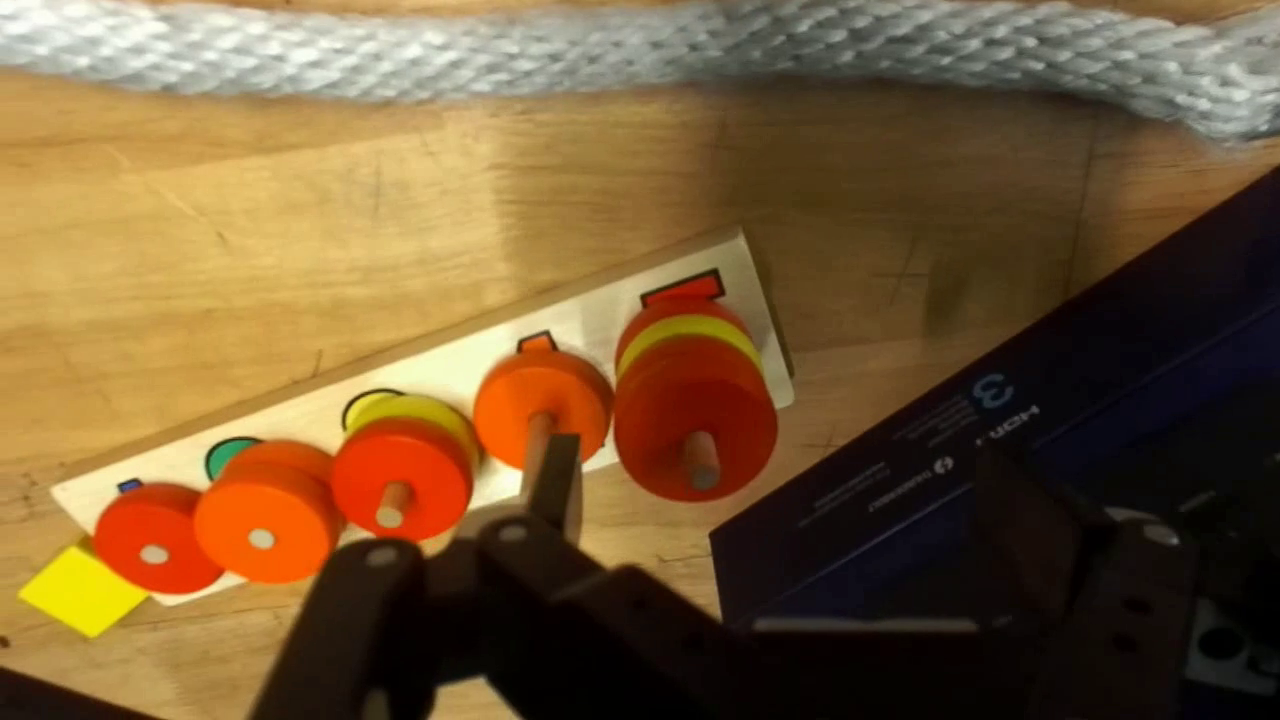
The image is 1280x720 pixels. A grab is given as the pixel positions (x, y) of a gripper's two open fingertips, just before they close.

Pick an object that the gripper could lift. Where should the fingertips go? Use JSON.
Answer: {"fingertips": [[435, 293], [530, 533]]}

